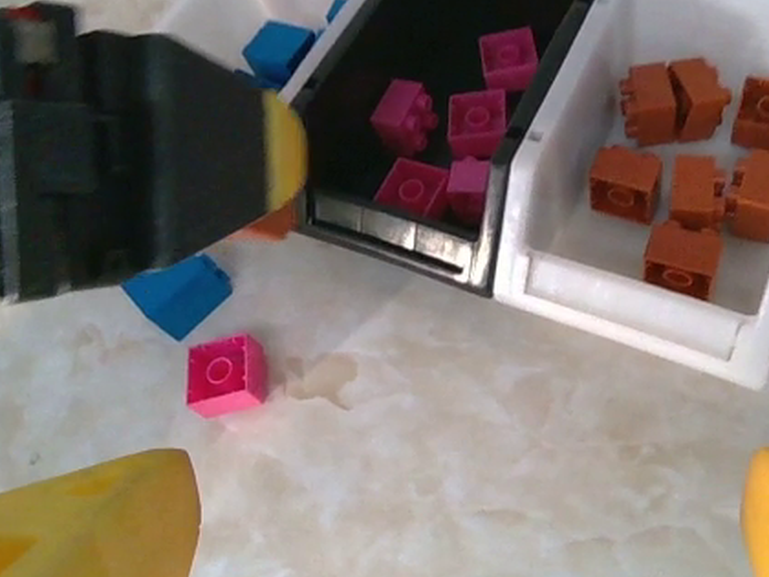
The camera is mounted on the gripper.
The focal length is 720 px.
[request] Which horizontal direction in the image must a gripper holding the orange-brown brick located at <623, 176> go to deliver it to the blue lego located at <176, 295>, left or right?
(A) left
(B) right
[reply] A
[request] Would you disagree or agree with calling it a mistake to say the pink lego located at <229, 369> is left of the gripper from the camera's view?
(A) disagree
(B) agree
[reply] A
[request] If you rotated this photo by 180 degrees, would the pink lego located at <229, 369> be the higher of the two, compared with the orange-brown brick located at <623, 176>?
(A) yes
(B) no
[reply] A
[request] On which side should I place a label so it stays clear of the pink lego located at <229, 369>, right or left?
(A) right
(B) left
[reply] A
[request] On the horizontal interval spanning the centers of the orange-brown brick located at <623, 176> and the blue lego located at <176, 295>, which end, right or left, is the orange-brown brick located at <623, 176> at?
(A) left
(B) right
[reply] B
